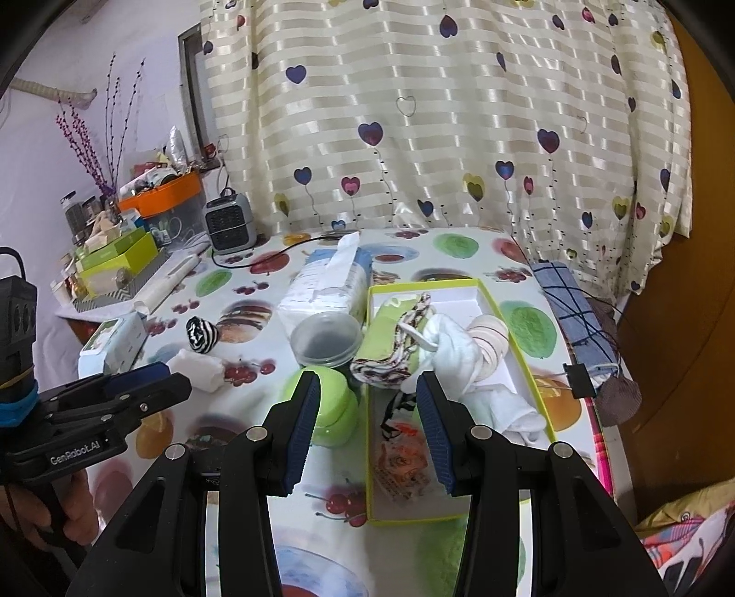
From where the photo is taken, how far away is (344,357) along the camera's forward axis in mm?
246

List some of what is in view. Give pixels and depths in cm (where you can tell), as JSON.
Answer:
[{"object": "patterned fabric band", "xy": [395, 363]}, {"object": "shallow lime-edged cardboard box", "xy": [461, 510], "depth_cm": 16.9}, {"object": "brown-striped roll", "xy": [492, 335], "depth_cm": 24.8}]

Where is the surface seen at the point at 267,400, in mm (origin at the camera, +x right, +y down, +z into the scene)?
(-106, 99, 281)

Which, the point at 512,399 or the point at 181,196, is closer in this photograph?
the point at 512,399

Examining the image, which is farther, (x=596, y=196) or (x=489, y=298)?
(x=596, y=196)

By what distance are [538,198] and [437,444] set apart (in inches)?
29.95

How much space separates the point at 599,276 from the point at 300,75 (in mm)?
1009

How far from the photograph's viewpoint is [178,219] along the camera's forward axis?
71.4 centimetres

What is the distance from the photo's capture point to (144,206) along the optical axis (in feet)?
2.01

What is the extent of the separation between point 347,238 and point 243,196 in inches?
13.46

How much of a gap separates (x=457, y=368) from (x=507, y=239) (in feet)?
1.39

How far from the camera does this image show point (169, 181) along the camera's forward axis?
62.4 centimetres

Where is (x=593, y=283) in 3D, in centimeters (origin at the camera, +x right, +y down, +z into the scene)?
(70.7, -7.7, 66.4)

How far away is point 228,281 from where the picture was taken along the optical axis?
0.51 metres

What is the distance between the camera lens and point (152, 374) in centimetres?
17.1

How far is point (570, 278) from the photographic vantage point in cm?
63.1

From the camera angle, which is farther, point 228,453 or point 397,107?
point 397,107

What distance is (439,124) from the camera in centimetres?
54.3
